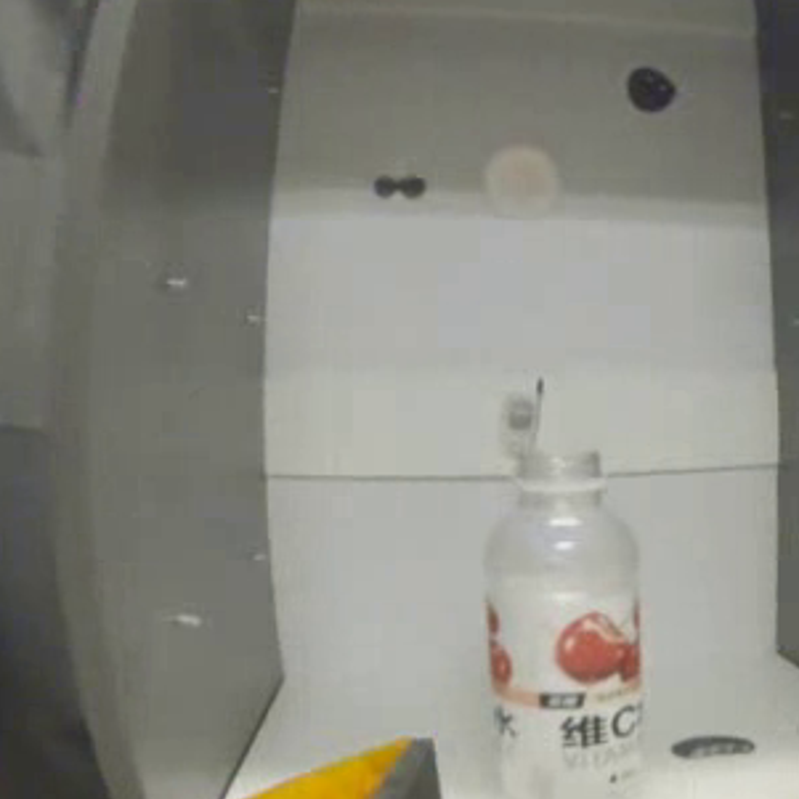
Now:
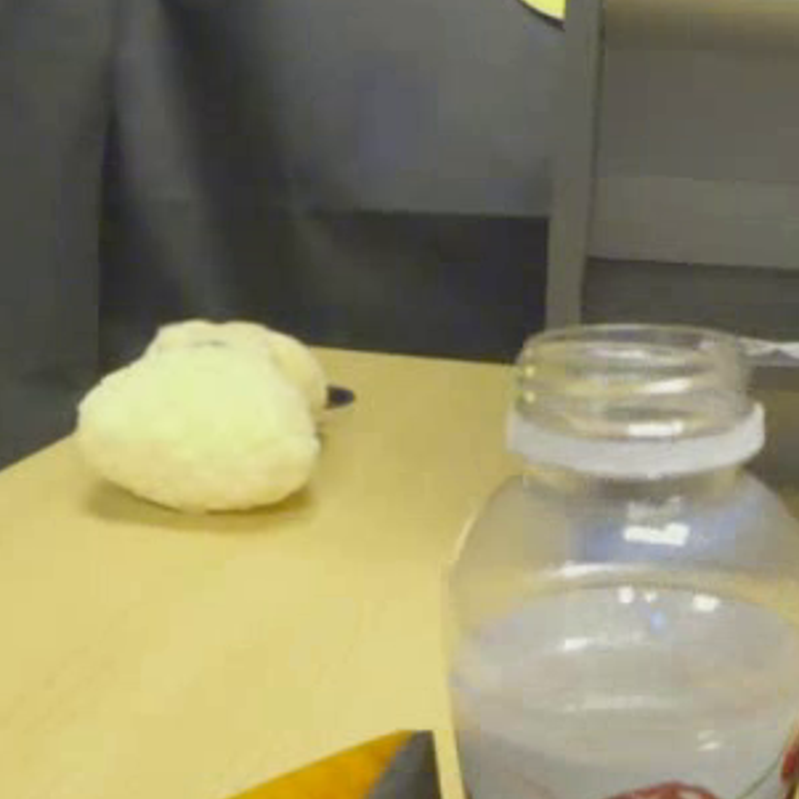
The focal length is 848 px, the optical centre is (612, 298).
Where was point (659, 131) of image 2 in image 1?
hidden
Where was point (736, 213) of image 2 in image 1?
hidden
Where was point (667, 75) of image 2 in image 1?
hidden
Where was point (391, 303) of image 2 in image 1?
hidden
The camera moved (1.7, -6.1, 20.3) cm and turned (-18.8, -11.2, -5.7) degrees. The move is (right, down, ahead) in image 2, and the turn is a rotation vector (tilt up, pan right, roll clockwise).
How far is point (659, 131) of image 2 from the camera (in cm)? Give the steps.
Same point in image 1: hidden, so can't triangulate
Depth ≈ 62.0 cm
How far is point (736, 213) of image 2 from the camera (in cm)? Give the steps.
Same point in image 1: hidden, so can't triangulate
Depth ≈ 64.4 cm
